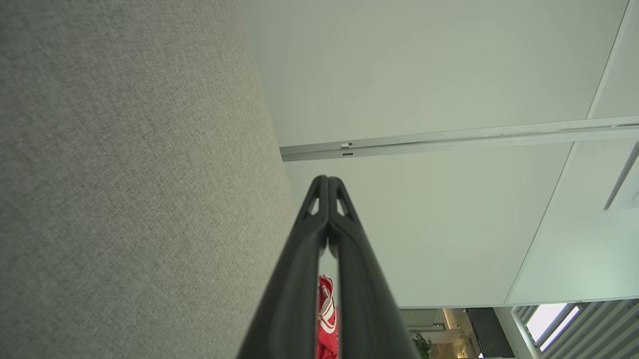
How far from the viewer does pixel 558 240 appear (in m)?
0.965

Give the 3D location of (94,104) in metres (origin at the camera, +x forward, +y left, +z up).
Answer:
(0.132, 0.127, 0.038)

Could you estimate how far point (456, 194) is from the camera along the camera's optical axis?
0.883 m

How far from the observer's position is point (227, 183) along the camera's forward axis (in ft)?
0.845

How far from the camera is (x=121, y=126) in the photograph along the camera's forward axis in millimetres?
148

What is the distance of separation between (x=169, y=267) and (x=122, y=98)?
12.2 cm

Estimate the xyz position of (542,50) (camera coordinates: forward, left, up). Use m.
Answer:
(0.617, -0.595, 0.323)

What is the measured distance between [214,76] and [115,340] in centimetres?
23.0

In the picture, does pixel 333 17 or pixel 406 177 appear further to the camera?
pixel 406 177

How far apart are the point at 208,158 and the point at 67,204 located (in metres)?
0.118

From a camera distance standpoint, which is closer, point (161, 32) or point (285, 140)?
point (161, 32)

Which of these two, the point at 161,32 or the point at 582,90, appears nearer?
the point at 161,32

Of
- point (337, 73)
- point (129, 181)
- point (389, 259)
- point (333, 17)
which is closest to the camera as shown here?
point (129, 181)

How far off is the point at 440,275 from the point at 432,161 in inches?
25.29

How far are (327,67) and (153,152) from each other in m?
0.598

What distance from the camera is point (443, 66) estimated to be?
2.174ft

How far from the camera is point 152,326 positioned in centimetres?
16.3

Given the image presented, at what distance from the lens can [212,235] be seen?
230mm

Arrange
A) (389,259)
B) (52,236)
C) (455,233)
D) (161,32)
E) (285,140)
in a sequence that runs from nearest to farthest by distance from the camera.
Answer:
1. (52,236)
2. (161,32)
3. (285,140)
4. (455,233)
5. (389,259)

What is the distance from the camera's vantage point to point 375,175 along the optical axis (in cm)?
86.8

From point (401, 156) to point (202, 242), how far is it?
725mm

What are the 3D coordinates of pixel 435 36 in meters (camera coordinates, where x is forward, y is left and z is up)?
(0.623, -0.303, 0.352)

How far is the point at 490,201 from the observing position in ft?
2.917
